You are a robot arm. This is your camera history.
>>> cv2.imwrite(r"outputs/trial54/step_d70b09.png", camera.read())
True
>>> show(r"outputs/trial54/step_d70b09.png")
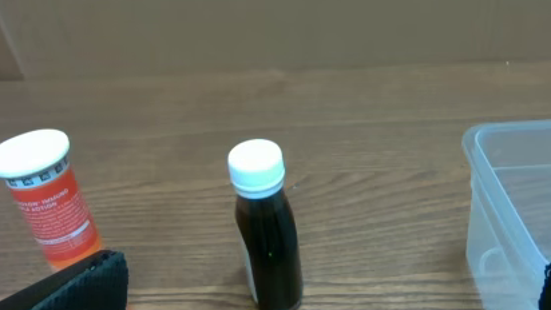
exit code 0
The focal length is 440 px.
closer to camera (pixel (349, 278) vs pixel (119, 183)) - pixel (349, 278)
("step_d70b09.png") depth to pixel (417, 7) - 542 mm
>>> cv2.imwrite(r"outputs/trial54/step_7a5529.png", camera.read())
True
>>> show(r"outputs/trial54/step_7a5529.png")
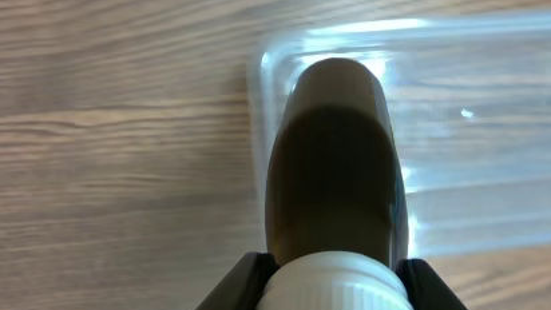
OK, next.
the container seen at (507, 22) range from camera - 311 mm
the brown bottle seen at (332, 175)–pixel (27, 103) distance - 296 mm
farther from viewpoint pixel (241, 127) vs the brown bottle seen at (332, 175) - pixel (241, 127)
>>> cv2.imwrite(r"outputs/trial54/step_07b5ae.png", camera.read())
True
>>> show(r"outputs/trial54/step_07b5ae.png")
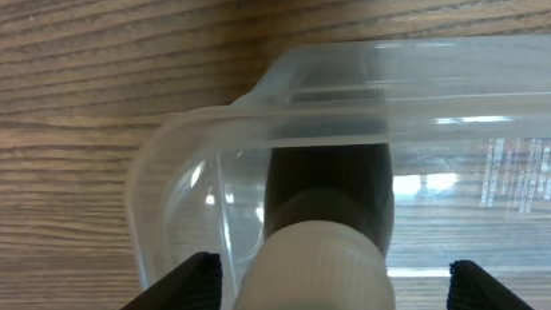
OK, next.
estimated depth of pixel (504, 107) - 164 mm
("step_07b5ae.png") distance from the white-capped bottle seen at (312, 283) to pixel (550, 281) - 184 mm
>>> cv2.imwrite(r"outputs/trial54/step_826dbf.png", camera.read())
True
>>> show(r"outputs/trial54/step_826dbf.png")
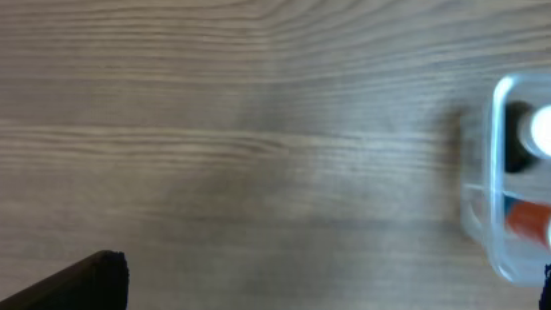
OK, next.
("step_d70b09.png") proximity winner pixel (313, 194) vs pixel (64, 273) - pixel (64, 273)
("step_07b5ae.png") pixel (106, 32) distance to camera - 175 mm
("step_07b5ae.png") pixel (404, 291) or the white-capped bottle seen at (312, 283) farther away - pixel (404, 291)
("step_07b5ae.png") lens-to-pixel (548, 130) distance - 165 mm
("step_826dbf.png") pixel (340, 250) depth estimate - 360 mm
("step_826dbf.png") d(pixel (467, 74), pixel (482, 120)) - 42 mm
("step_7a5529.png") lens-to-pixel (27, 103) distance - 330 mm
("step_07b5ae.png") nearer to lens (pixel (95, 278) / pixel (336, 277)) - pixel (336, 277)
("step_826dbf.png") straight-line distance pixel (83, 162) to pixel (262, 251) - 167 mm
